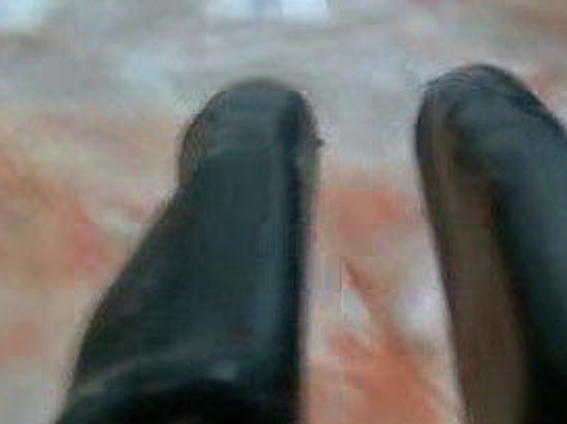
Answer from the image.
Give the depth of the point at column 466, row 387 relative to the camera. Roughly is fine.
8 cm
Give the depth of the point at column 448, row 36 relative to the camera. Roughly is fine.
53 cm
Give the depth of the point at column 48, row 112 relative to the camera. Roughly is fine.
45 cm
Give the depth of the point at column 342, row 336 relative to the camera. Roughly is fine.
28 cm
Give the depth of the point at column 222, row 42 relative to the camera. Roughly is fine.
54 cm
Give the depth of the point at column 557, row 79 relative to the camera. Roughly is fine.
46 cm
